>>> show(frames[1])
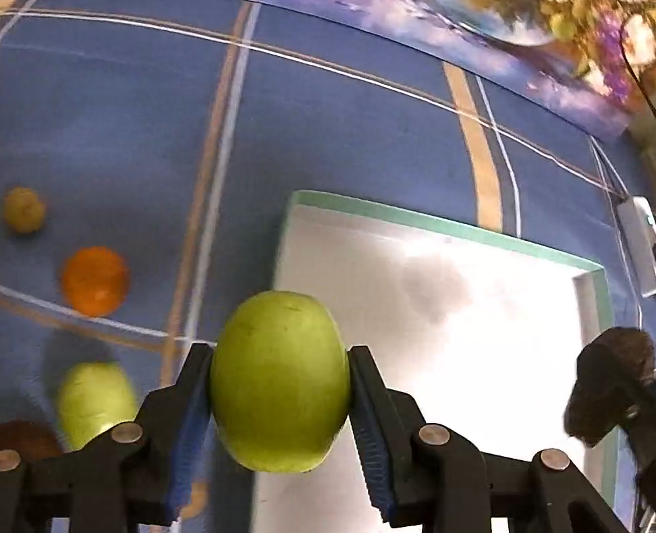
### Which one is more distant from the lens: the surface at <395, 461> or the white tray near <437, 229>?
It would be the white tray near <437, 229>.

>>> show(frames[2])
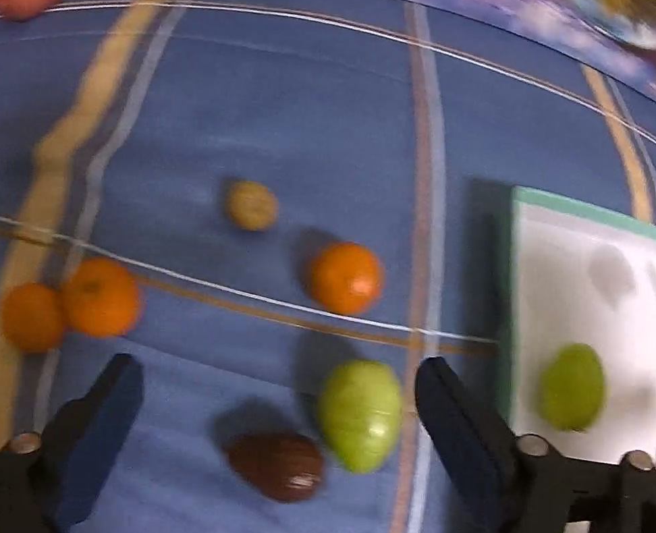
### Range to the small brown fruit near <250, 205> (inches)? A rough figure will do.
Around 8 inches.

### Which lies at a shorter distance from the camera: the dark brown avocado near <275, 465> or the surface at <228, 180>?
The dark brown avocado near <275, 465> is in front.

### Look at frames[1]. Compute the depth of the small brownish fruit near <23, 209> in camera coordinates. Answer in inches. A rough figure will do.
It's 7 inches away.

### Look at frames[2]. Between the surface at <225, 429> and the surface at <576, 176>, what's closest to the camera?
It's the surface at <225, 429>.

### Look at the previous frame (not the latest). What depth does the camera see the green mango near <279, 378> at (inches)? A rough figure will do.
4 inches or so.

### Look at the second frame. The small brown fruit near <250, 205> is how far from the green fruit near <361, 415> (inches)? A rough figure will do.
That's roughly 5 inches.

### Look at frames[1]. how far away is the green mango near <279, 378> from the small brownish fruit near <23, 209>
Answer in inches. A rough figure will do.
About 7 inches apart.

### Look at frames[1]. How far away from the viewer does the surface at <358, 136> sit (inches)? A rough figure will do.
Looks like 11 inches.

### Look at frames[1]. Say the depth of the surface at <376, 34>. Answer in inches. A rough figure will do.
I'd estimate 14 inches.

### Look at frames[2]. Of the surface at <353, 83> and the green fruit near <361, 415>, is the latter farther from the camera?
no

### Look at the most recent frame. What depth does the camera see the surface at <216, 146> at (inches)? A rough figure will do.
About 9 inches from the camera.

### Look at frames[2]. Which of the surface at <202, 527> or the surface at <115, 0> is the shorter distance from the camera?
The surface at <202, 527>, I think.

